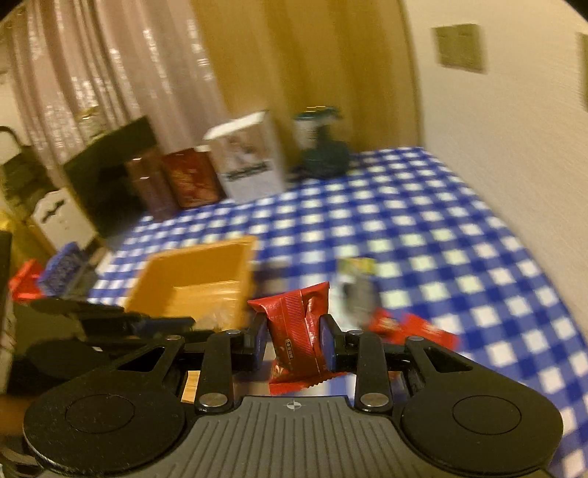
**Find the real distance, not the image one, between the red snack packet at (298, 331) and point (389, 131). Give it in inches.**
Close to 27.4 in.

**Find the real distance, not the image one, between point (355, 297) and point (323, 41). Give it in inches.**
Close to 23.6 in.

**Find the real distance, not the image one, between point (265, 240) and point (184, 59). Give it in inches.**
Close to 53.3 in.

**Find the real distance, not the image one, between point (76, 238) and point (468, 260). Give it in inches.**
Close to 68.1 in.

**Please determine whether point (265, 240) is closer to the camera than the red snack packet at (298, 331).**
no

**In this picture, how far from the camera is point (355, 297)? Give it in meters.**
Point (355, 297) sits about 0.307 m away.

